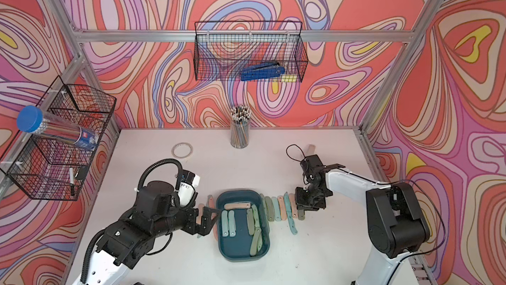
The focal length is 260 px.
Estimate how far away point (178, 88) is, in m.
1.11
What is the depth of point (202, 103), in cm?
116.6
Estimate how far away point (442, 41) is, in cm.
81.7
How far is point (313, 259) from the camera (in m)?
0.87
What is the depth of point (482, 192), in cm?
68.3
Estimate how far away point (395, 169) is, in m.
1.05
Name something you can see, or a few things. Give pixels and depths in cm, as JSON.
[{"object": "olive green folding knife", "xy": [271, 209], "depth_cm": 96.3}, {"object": "blue tool in basket", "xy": [275, 69], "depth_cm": 87.7}, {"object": "clear bottle blue cap", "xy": [30, 119], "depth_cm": 63.3}, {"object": "pencil holder cup", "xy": [240, 115], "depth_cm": 101.8}, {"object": "masking tape roll", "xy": [182, 150], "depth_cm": 115.1}]
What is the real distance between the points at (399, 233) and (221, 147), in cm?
77.3
